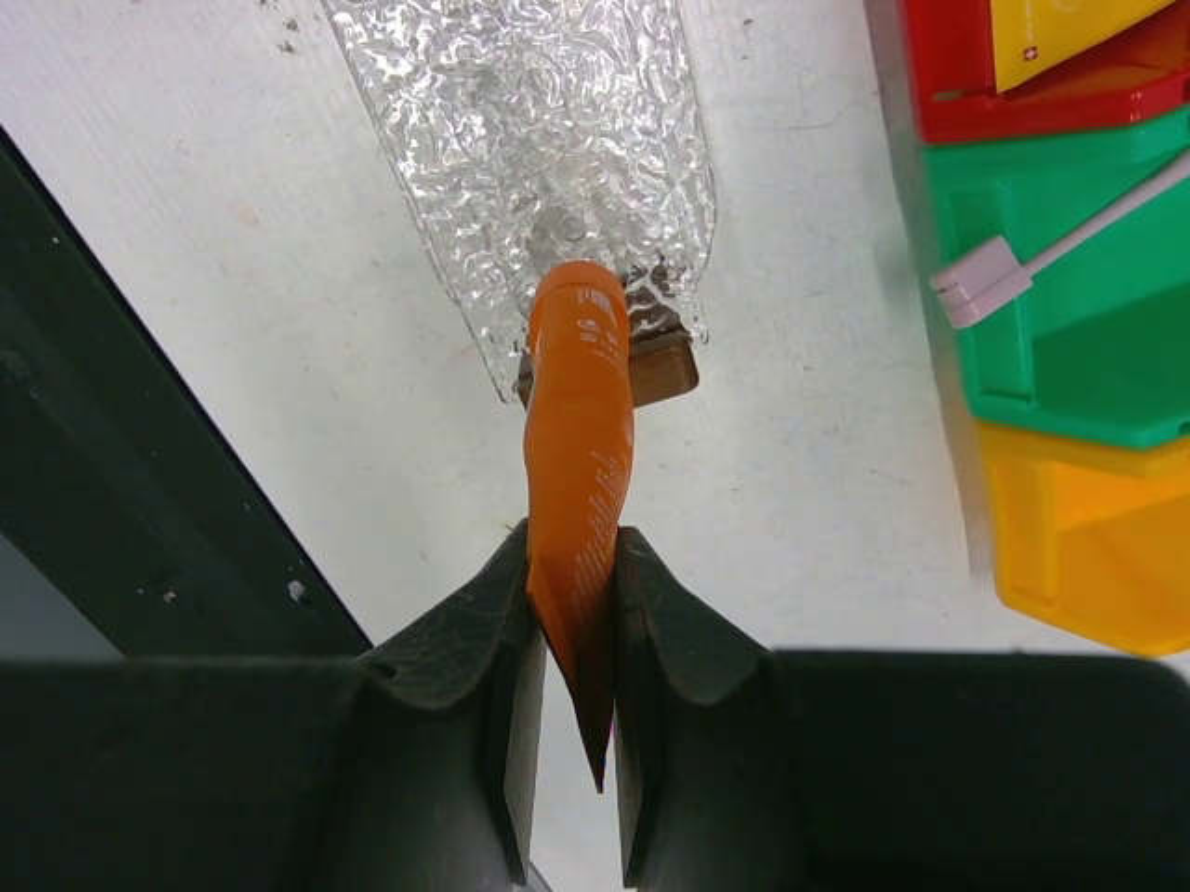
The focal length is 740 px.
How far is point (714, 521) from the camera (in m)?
0.38
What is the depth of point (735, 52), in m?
0.26
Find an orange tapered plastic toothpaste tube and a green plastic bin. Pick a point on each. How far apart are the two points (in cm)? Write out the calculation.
Orange tapered plastic toothpaste tube: at (581, 404), depth ~ 14.3 cm
Green plastic bin: at (1084, 361), depth ~ 29.9 cm
Offset across the image ~ 20.8 cm
Depth offset = 29.9 - 14.3 = 15.6 cm
Total distance = sqrt(offset across the image**2 + depth offset**2) = sqrt(20.8**2 + 15.6**2) = 26.0 cm
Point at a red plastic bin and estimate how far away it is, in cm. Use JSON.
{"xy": [1135, 78], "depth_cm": 20.8}
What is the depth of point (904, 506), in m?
0.38
